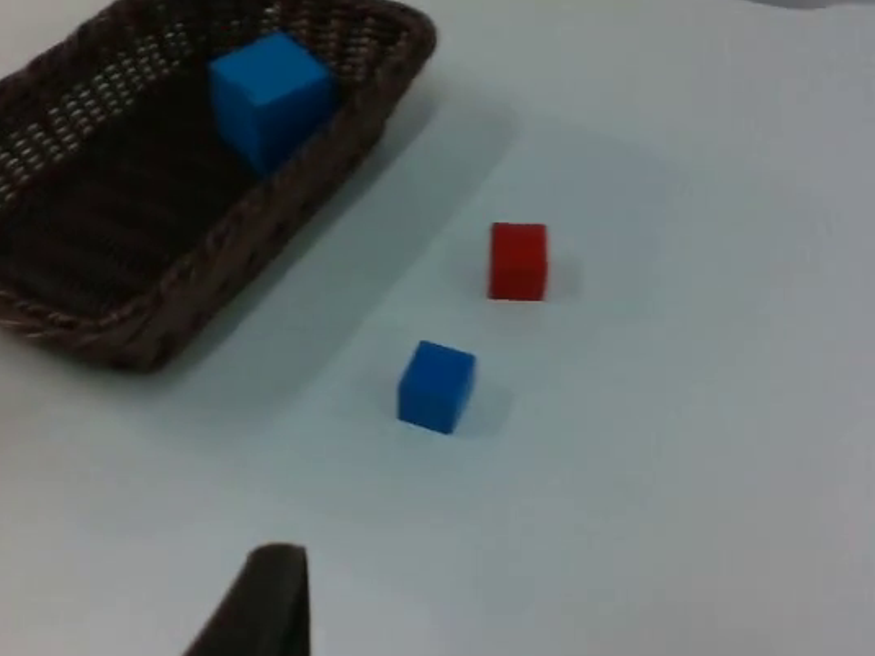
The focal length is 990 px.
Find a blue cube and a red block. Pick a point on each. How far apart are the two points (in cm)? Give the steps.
Blue cube: pixel (272, 95), depth: about 53.5 cm
Red block: pixel (516, 260), depth: about 50.0 cm
Offset in the image plane: about 15.5 cm
Depth offset = 53.5 - 50.0 = 3.5 cm
Distance = sqrt(offset in the image plane^2 + depth offset^2) = sqrt(15.5^2 + 3.5^2) = 15.9 cm
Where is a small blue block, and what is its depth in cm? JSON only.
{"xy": [437, 388], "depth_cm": 44.8}
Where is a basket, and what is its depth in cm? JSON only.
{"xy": [43, 323], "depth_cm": 43.8}
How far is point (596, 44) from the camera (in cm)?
66.5
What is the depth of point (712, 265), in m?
0.528
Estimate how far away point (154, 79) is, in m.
0.623
